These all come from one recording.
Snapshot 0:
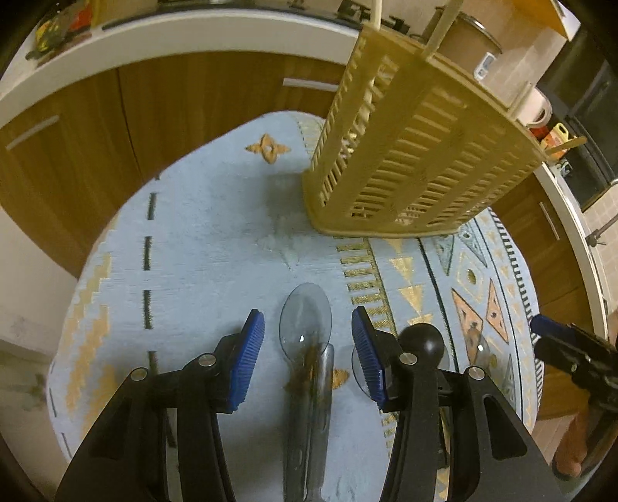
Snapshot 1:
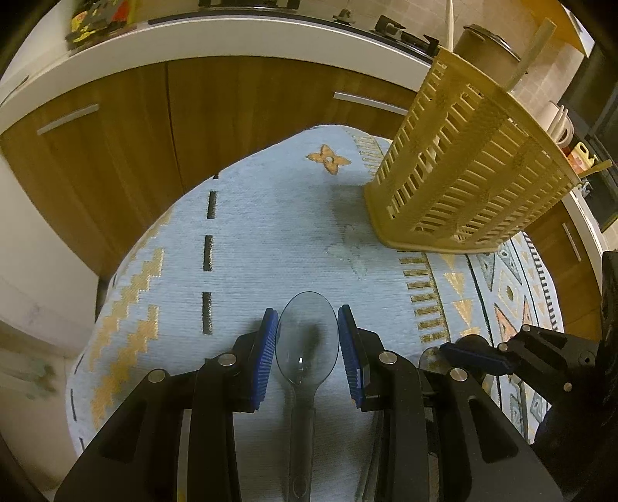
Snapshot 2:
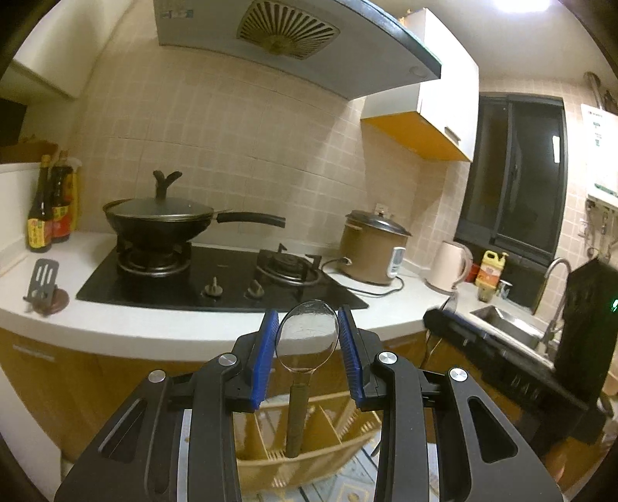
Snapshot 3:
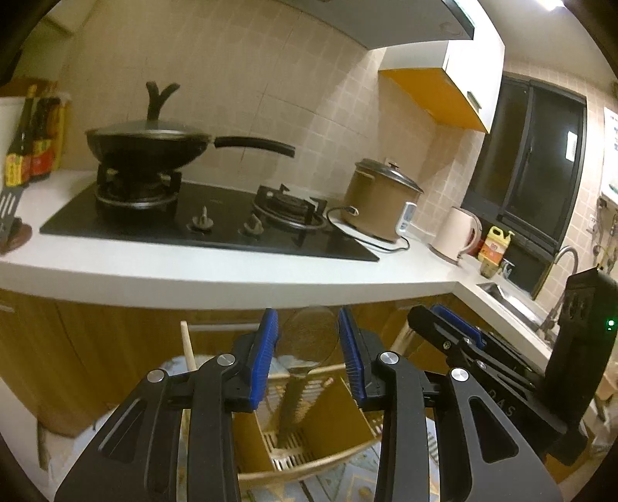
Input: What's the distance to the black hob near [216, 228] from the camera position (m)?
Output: 0.413 meters
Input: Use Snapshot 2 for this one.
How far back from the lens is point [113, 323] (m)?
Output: 0.286 meters
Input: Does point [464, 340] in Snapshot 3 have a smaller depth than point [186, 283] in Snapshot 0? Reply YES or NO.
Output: YES
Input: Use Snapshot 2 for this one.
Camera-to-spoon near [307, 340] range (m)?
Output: 0.116 meters
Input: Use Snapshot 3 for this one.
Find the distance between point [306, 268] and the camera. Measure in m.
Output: 0.408 meters
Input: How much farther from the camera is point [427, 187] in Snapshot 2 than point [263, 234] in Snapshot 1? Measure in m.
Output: 1.063 meters
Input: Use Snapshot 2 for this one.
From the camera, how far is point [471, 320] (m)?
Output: 0.700 meters
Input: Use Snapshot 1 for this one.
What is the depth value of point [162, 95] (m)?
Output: 0.212 meters
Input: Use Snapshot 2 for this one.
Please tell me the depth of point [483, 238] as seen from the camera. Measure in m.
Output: 1.165 meters
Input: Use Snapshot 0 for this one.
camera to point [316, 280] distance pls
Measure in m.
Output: 0.166 meters
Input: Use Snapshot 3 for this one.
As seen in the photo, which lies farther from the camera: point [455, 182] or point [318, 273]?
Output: point [455, 182]
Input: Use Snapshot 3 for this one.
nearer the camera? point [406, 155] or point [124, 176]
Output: point [124, 176]
